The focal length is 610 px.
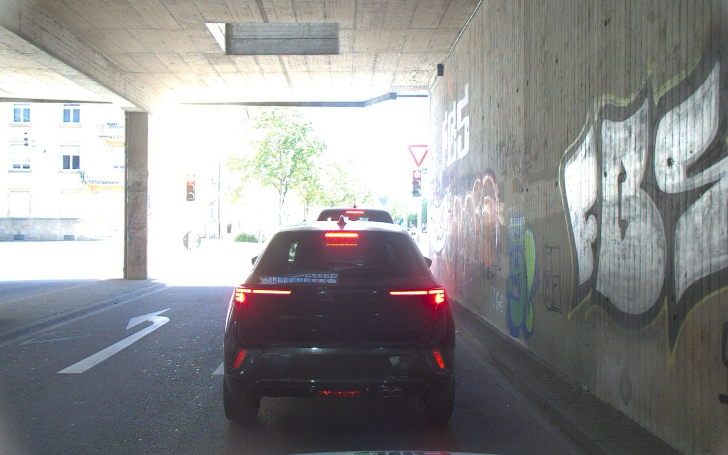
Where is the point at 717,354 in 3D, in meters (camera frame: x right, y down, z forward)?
(2.09, 0.75, 3.67)

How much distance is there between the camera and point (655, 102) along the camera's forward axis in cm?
443

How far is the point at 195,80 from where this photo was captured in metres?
14.6

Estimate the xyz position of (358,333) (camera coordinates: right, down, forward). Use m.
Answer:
(-0.08, 0.73, 4.28)

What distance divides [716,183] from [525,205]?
3.81 m

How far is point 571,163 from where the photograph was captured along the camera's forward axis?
5.99 metres

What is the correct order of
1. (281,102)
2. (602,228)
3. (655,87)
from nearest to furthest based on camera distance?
(655,87) < (602,228) < (281,102)

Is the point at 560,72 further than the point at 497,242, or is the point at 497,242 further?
the point at 497,242

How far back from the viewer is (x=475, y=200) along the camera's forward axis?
10443mm

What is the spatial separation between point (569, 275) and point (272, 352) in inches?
126

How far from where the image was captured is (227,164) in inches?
2197

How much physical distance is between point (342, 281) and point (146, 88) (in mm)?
12586

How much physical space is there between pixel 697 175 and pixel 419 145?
15.9m

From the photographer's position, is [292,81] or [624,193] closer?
[624,193]

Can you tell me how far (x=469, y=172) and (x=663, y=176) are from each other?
6.64 m

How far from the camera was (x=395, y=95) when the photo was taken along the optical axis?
1657 centimetres

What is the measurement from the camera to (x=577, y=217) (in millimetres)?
5871

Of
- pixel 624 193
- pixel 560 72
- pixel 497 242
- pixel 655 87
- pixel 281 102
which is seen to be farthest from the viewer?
pixel 281 102

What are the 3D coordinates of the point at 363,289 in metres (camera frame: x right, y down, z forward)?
(-0.05, 0.44, 4.30)

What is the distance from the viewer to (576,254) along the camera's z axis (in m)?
5.89

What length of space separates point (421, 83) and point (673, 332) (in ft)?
39.4

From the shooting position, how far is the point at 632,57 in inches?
187
